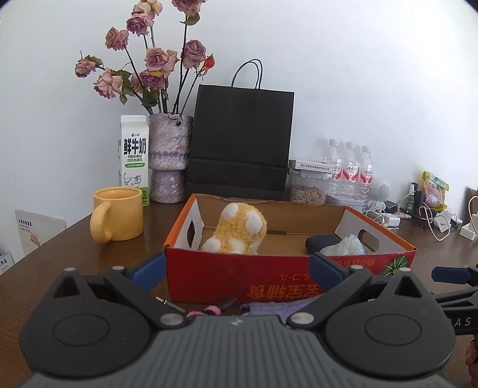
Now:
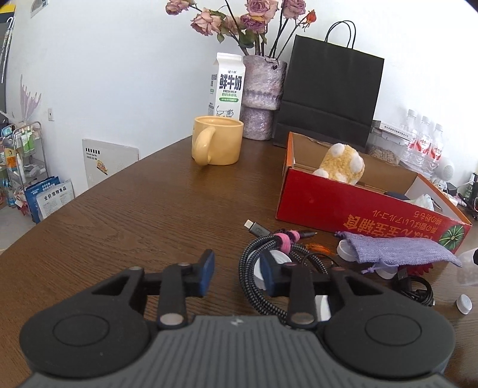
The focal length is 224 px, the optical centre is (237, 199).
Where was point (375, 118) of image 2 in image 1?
[291, 157]
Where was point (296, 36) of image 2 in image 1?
[200, 86]
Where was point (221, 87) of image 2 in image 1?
[126, 152]
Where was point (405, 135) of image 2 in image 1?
[325, 169]
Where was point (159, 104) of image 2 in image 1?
[78, 173]
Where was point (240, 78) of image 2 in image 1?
[144, 140]
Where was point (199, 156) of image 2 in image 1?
[96, 235]
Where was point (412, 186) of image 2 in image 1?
[341, 222]
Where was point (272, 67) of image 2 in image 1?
[176, 124]
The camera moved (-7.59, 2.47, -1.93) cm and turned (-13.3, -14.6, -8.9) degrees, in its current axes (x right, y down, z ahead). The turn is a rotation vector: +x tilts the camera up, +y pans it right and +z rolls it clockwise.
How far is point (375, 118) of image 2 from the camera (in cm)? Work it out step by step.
Same point in image 1: (291, 157)
Lens distortion: too large to triangulate
Depth by eye ≈ 58.1 cm
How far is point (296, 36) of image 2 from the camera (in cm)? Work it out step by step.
Same point in image 1: (200, 86)
Lens distortion: too large to triangulate
Depth by eye ≈ 46.6 cm
